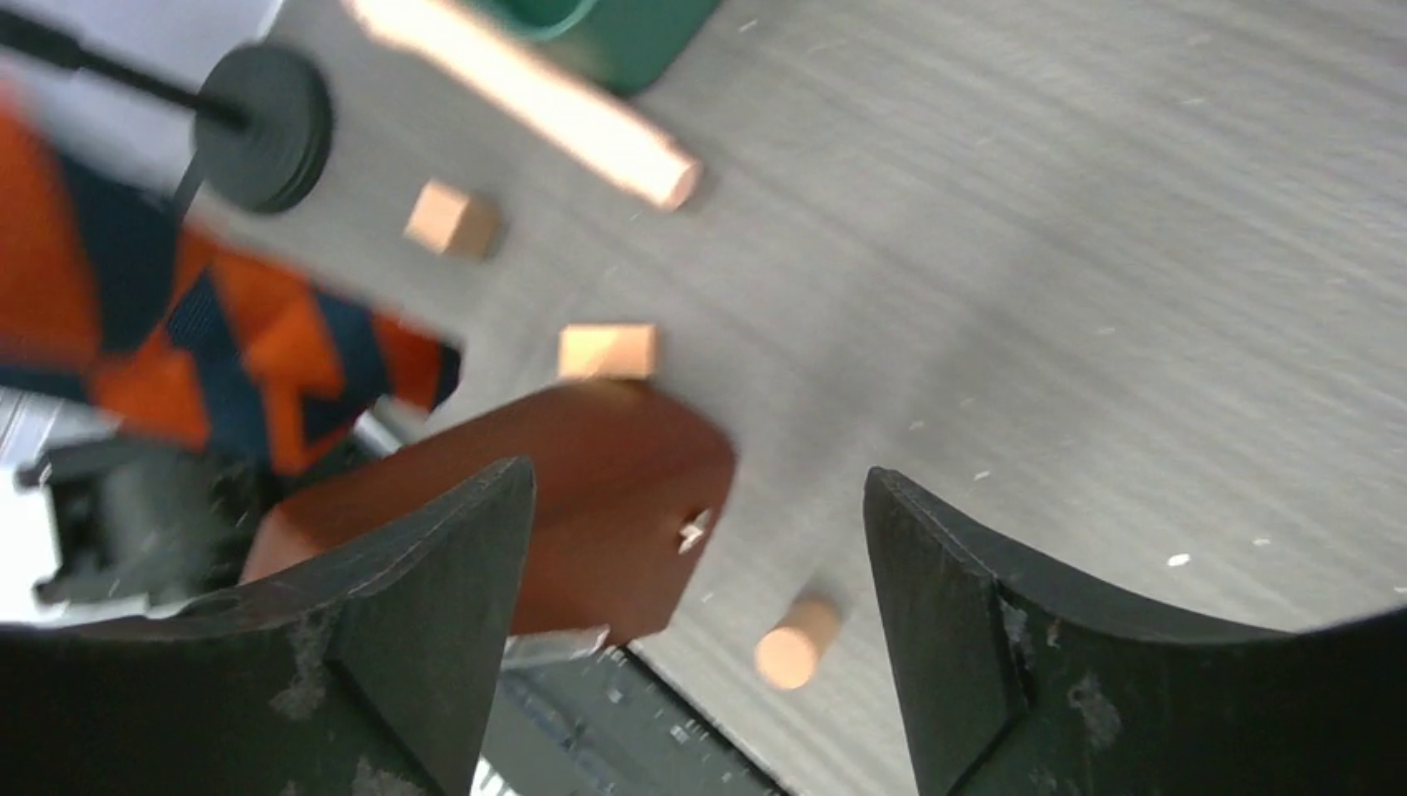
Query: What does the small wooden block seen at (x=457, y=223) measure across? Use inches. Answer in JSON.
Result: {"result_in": 1.7}
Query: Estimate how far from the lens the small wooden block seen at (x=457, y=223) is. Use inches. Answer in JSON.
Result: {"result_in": 14.6}
